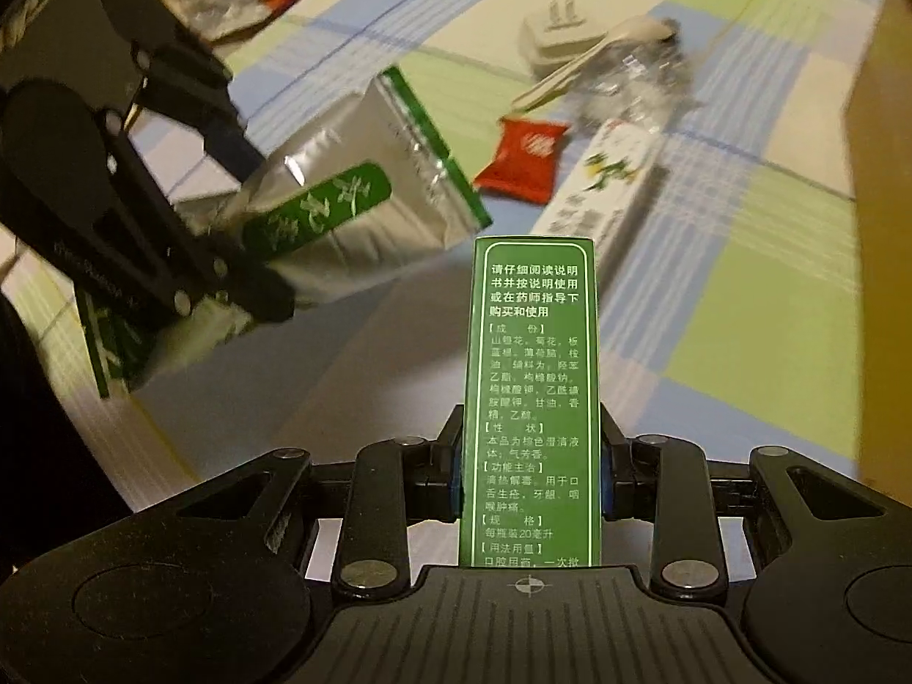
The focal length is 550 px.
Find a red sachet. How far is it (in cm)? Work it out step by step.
Location: (527, 152)
Edges: (496, 149), (558, 166)
Apparent span = sqrt((558 - 496)^2 + (166 - 149)^2) = 64 px
True span: about 3.9 cm
Distance from the camera = focal length * true span / apparent span = 550 * 3.9 / 64 = 33.5 cm
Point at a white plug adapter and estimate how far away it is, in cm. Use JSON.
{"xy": [560, 34], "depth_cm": 38.2}
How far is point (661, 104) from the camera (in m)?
0.361
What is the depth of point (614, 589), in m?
0.056
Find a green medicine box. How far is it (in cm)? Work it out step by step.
Location: (534, 394)
Edges: (465, 401), (599, 404)
Apparent span = sqrt((599 - 465)^2 + (404 - 401)^2) = 134 px
True span: about 2.7 cm
Distance from the camera = focal length * true span / apparent span = 550 * 2.7 / 134 = 11.1 cm
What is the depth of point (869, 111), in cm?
29.4
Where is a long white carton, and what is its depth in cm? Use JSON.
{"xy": [604, 203], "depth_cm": 28.6}
